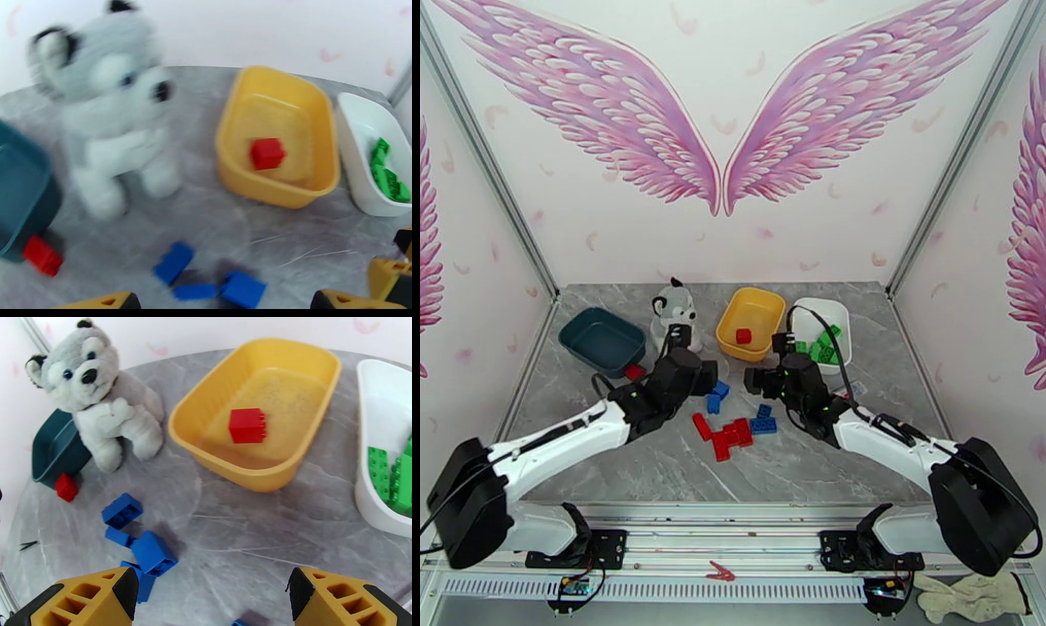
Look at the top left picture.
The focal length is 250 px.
tcp to the single red brick @ (268, 153) along the approach axis, how far -> About 25.4 cm, forward only.
Exercise: find the lateral displacement from the fingertips to the dark teal tray @ (23, 194). -> 30.0 cm to the left, roughly.
So if I just push forward from here, do I pass within 3 cm of the single red brick @ (268, 153)? (Y/N) -> N
How much lateral travel brings the tool tip in line with the grey-and-white plush dog @ (111, 117)? -> Roughly 8.8 cm to the left.
How far forward is the dark teal tray @ (23, 194), measured from the fingertips along where the gripper points? -> Something like 16.9 cm.
How far does the hand need to go straight ahead to be even with the grey-and-white plush dog @ (111, 117)? -> Approx. 11.2 cm.
Quick one: in the hand's frame, is the grey-and-white plush dog @ (111, 117) up or down from the tool line, and how far? -> Jog 5.2 cm up.
